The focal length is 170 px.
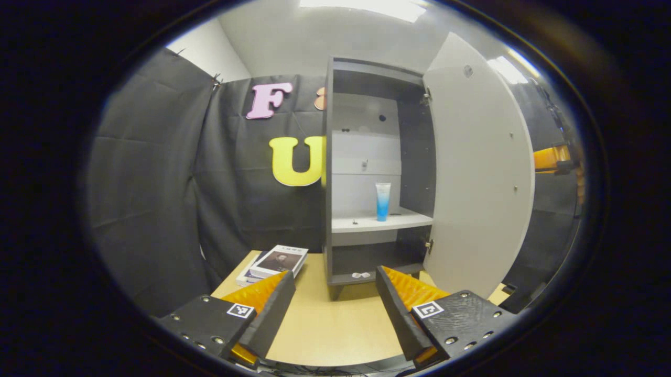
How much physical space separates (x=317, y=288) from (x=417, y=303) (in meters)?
0.694

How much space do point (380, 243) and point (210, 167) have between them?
1.185 meters

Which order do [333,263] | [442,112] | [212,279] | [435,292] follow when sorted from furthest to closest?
[212,279], [333,263], [442,112], [435,292]

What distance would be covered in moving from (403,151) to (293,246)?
93.8 centimetres

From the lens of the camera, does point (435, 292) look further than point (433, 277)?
No

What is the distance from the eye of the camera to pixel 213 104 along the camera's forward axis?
86.5 centimetres

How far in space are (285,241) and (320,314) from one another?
0.650m

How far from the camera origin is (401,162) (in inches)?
33.52

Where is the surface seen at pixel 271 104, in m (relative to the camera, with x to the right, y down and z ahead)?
(-0.462, -0.718, 1.018)

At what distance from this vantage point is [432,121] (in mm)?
529

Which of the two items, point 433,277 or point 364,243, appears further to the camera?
point 364,243

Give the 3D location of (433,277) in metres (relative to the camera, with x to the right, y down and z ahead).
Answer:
(0.389, 0.390, 0.489)

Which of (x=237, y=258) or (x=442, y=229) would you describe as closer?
(x=442, y=229)

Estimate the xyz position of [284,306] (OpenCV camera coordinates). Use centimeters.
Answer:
(-4.1, 11.0, 10.4)

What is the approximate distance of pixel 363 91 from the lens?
0.728 m

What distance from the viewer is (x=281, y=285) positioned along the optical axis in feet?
0.377

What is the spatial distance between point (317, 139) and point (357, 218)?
0.660m

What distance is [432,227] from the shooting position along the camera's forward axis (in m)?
0.556

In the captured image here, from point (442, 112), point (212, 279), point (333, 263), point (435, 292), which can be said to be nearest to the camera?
point (435, 292)

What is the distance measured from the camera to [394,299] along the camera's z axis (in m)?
0.085

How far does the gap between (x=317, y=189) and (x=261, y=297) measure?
3.080ft

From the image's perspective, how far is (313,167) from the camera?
1013mm

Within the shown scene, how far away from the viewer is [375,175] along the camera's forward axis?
84.7 cm
